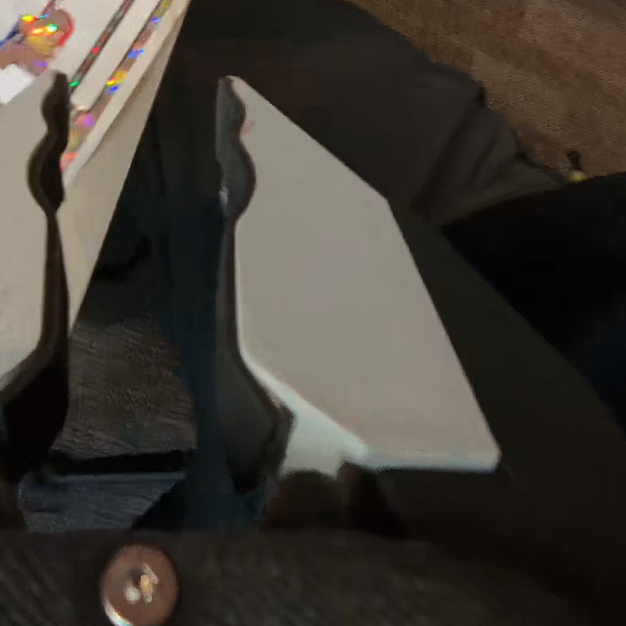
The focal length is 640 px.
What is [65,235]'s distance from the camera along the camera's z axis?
0.523ft

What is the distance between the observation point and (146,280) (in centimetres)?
50.8

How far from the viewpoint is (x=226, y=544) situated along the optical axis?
0.058m

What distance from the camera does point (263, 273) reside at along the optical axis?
0.086 m

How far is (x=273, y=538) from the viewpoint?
6.0 centimetres

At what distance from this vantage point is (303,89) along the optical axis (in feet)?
1.062

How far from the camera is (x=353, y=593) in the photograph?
59 millimetres
